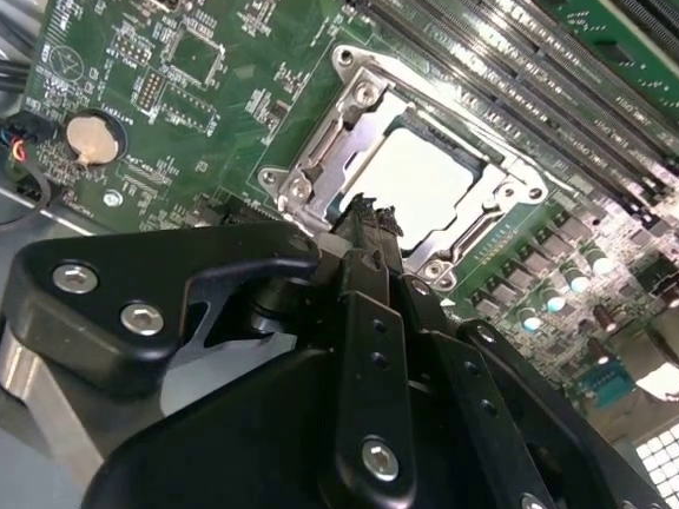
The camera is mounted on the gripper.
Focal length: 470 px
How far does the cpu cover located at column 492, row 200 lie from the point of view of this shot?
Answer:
It's about 0.192 m away.
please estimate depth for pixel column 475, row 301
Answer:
Estimated at 0.221 m.
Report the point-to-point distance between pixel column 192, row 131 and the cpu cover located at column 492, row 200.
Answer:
Roughly 0.123 m.
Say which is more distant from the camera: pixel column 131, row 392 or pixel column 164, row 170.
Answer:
My answer is pixel column 164, row 170.
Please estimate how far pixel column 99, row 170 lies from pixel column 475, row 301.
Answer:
Around 0.176 m.
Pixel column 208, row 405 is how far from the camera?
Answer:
Depth: 0.066 m.
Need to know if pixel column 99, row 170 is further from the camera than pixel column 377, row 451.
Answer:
Yes.
